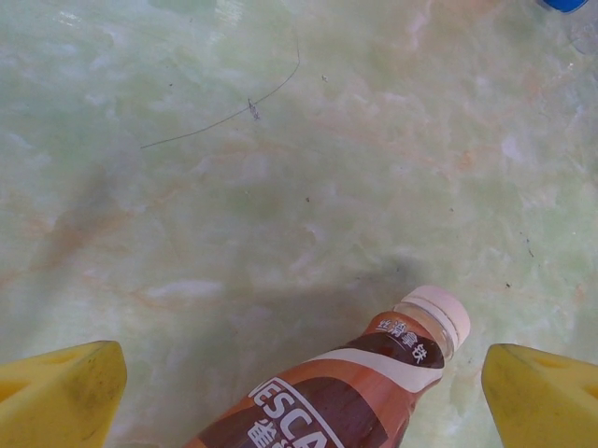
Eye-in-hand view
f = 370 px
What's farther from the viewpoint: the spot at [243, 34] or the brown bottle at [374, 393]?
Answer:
the spot at [243, 34]
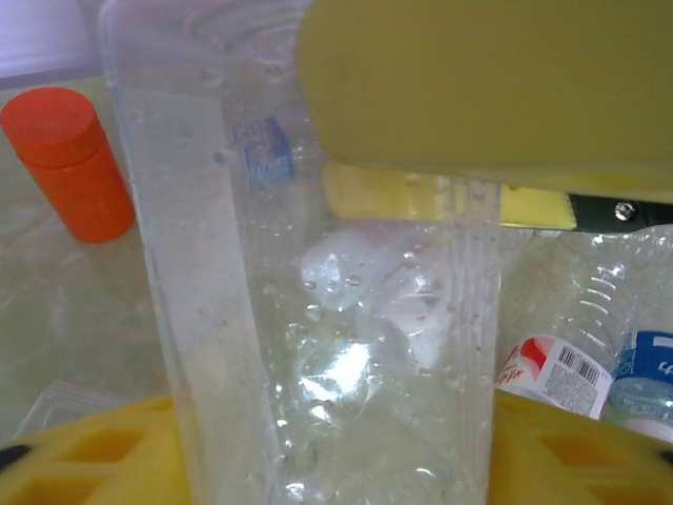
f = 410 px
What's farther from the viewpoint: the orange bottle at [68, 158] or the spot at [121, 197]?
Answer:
the spot at [121, 197]
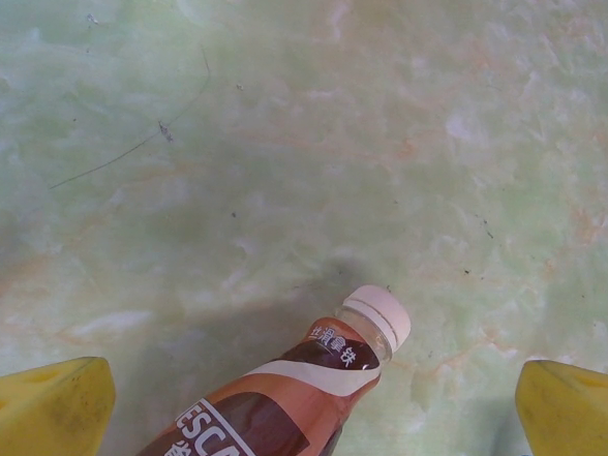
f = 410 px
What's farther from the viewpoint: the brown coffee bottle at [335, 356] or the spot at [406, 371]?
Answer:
the spot at [406, 371]
